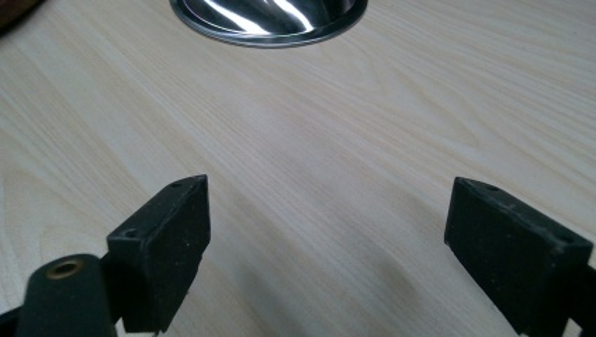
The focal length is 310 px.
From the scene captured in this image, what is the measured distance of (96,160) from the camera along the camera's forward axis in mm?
141

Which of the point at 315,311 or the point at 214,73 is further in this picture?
the point at 214,73

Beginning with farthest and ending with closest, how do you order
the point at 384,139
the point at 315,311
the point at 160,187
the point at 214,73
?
the point at 214,73 > the point at 384,139 > the point at 160,187 > the point at 315,311

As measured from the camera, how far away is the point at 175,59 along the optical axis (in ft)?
0.60

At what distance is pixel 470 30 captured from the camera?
216mm

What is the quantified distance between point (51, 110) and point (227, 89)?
9.0 centimetres

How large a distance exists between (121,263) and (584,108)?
23.7 centimetres

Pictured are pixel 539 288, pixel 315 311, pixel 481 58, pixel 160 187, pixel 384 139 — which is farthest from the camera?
pixel 481 58

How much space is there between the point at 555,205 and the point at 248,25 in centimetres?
19.6

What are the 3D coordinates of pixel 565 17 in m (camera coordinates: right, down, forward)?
(0.201, -0.113, 0.228)

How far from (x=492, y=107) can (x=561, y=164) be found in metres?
0.04

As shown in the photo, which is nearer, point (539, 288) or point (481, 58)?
point (539, 288)

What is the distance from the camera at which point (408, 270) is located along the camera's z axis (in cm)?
11.9

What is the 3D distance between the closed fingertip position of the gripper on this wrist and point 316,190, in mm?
26

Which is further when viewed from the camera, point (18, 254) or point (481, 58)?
point (481, 58)

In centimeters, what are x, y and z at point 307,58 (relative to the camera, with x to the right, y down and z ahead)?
(0.6, -6.8, 18.9)

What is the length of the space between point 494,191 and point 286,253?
0.07 m

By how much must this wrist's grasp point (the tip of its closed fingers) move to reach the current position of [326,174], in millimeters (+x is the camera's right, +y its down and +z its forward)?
(5, -3, 30)

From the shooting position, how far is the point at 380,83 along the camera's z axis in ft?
0.59

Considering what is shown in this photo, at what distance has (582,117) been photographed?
17.2 cm

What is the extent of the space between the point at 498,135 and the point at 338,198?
9.7 centimetres

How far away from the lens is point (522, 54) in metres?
0.20

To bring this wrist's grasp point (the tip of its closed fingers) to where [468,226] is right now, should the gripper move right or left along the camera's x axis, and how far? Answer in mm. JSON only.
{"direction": "right", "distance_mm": 37}

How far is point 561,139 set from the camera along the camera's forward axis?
162 mm

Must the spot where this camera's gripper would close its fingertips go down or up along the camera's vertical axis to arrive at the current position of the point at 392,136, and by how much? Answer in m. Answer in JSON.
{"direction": "up", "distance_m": 0.023}

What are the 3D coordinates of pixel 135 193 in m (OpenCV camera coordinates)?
(-0.071, 0.011, 0.133)

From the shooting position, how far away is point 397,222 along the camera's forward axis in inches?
5.14
